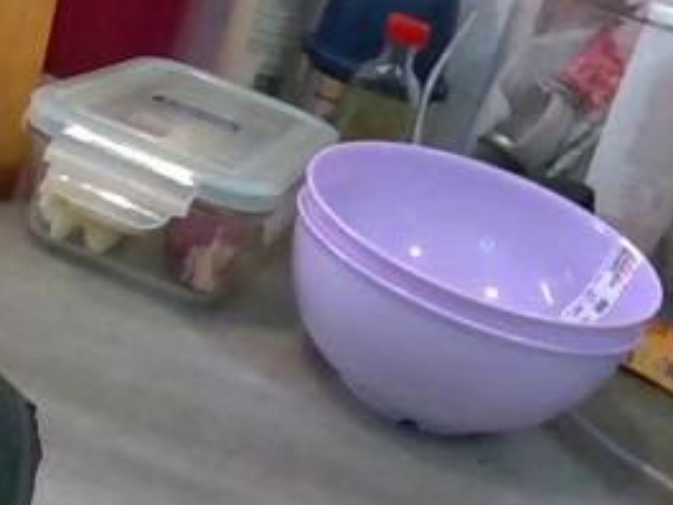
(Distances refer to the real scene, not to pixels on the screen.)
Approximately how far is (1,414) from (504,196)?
14.46 inches

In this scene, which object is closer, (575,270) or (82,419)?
(82,419)

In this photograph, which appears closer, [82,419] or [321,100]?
[82,419]

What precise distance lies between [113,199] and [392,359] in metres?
0.126

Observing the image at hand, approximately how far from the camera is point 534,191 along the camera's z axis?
0.444m

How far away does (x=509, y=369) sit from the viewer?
34.4 centimetres

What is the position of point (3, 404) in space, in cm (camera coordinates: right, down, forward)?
(-3.1, 1.4, 9.3)

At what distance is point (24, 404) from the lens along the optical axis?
10.0 centimetres

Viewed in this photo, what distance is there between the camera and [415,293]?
1.106 ft

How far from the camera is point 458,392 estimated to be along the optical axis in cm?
35.3

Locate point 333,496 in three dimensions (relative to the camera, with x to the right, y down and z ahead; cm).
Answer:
(-0.1, 7.9, 32.8)

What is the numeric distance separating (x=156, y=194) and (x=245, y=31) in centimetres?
27.2

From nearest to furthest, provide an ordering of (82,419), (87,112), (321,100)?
(82,419) → (87,112) → (321,100)

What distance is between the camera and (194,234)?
40.3cm

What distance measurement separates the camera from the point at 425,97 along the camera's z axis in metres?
0.582

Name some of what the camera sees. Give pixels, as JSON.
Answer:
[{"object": "lilac bowl", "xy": [476, 282]}]

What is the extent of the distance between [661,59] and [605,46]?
0.104ft

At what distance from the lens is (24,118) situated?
0.408 m
